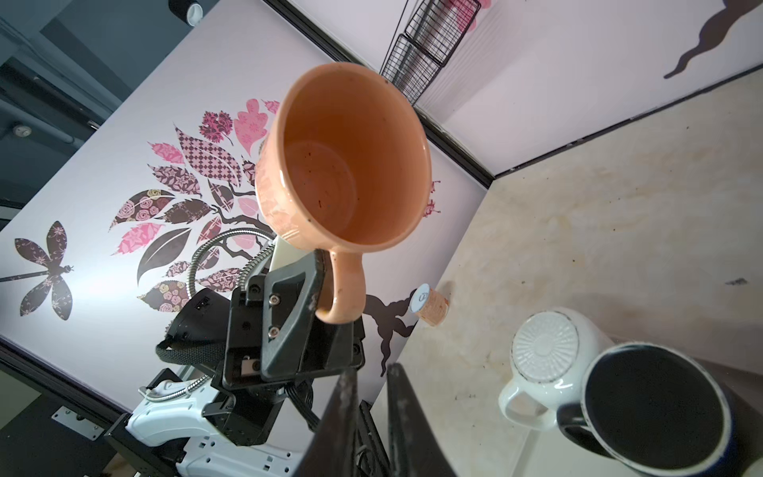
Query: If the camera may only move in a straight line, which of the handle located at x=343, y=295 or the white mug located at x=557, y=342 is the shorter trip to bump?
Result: the handle
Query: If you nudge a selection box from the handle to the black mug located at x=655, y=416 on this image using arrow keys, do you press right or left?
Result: right
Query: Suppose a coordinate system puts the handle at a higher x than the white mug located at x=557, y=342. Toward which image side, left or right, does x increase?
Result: left
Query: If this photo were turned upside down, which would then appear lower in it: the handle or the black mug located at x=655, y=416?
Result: the handle
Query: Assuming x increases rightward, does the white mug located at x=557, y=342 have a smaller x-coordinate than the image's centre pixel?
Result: no
